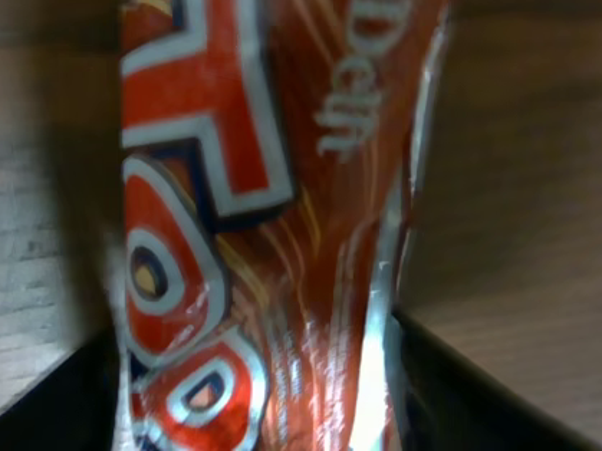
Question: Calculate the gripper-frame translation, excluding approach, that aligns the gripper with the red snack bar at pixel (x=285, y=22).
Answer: right 0.3 inches, then up 2.6 inches

